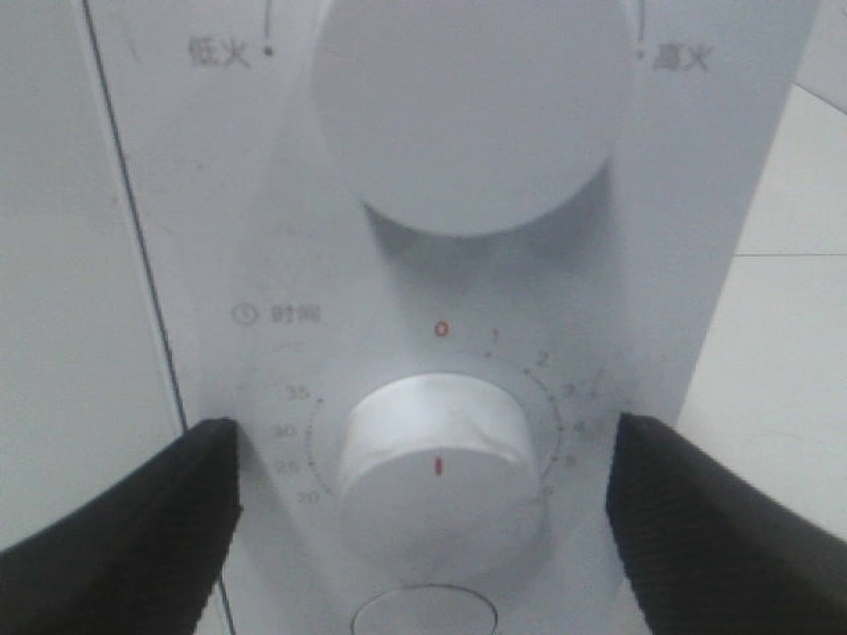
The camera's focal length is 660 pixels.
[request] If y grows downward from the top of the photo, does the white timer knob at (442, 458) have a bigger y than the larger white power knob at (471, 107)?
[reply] yes
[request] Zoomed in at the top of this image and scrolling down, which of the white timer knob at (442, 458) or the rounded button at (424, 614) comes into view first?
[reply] the white timer knob
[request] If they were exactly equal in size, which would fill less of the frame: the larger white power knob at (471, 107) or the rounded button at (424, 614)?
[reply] the rounded button
